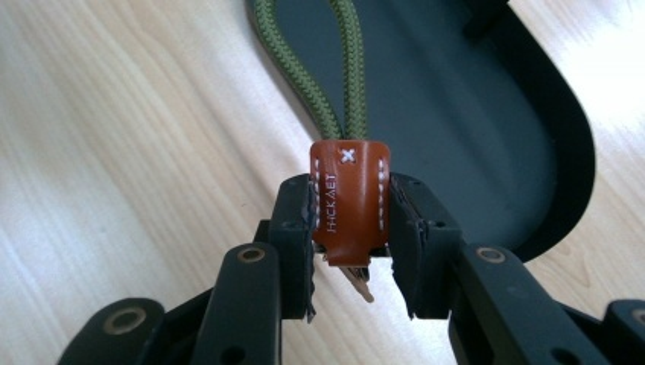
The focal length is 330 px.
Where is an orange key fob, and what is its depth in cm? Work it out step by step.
Pixel: (350, 163)
Edges: (349, 140), (349, 266)
Size in pixels = 266 − 140 = 126 px
Real size ≈ 3.7 cm
Depth = focal length × real size / size in pixels = 330 × 3.7 / 126 = 9.7 cm
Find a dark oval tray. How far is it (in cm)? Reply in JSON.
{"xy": [478, 119], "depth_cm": 24.0}
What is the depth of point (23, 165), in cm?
20.4
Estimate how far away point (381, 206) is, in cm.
9.8
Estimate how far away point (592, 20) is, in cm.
26.5
